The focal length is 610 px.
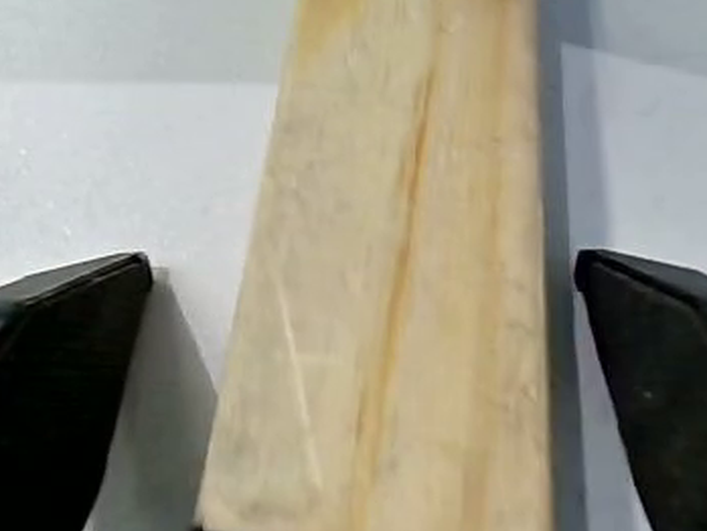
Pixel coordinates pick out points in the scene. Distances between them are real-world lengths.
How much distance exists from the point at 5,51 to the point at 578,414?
0.413 feet

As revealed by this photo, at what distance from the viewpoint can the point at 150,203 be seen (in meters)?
0.110

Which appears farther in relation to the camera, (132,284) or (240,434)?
(132,284)

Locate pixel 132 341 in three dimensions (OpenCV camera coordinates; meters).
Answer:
(-0.034, 0.012, 0.098)

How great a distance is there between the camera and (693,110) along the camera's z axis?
0.367 ft

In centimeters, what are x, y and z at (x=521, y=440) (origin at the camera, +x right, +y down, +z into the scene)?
(2.0, 2.1, 7.3)

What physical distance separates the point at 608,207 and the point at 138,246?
0.082 metres

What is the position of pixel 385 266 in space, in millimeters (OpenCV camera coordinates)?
(4, 0, 81)

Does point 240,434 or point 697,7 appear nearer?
point 240,434

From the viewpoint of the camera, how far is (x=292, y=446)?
0.241 feet

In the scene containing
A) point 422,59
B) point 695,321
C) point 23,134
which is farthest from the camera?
point 23,134

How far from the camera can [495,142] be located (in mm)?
86

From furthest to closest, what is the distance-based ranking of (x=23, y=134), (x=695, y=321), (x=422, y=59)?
(x=23, y=134) > (x=422, y=59) > (x=695, y=321)

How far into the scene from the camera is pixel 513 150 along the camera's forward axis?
85 mm

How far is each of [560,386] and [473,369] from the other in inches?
1.16

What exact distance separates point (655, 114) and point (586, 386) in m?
0.053

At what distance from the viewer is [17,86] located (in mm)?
120

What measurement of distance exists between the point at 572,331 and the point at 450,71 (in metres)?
0.045

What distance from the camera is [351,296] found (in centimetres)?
8.0

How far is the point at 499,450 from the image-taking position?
7.3cm

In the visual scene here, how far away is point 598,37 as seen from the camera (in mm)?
118

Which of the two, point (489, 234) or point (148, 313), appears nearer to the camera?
point (489, 234)

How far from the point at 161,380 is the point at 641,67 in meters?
0.104
